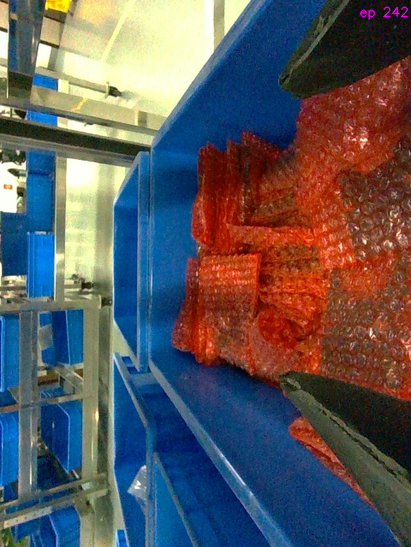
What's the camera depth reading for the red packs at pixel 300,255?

Looks like 317 mm.

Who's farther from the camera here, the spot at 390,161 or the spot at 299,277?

The spot at 299,277 is the farther one.

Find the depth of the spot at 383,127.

That's 215 mm.

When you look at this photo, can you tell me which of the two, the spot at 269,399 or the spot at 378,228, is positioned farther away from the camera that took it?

The spot at 269,399 is farther.

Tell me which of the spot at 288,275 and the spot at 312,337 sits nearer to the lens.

The spot at 312,337 is closer to the camera.

